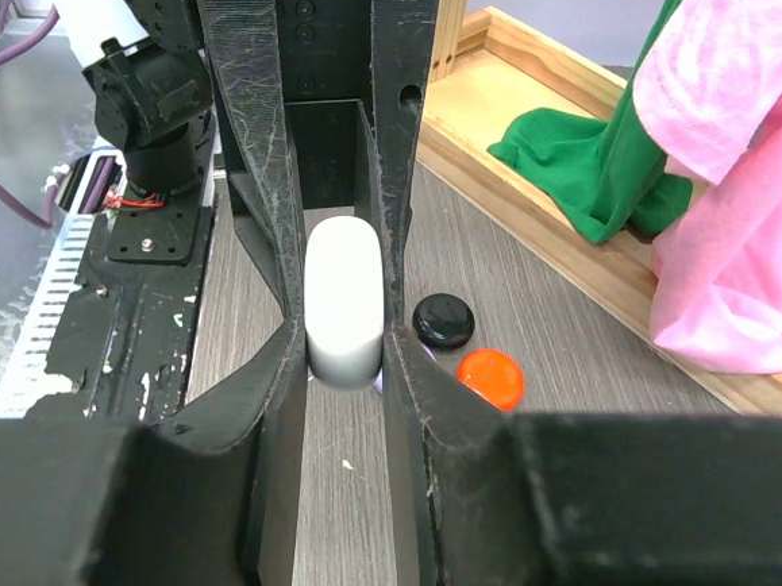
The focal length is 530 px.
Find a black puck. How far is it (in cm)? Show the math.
Position in the image: (443, 322)
Opposite edges: (412, 322), (474, 322)
Span in pixels = 474 - 412 = 62 px
Actual span ≈ 4.8 cm
Distance = focal length · actual span / span in pixels = 530 · 4.8 / 62 = 41.0 cm
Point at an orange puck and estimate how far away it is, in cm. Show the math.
Position in the image: (489, 377)
Opposite edges: (465, 355), (523, 396)
Span in pixels = √((523 - 465)² + (396 - 355)²) = 71 px
Actual span ≈ 4.9 cm
Distance = focal length · actual span / span in pixels = 530 · 4.9 / 71 = 36.6 cm
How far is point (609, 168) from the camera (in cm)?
39.2
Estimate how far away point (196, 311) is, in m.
0.42
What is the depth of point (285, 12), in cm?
16.5
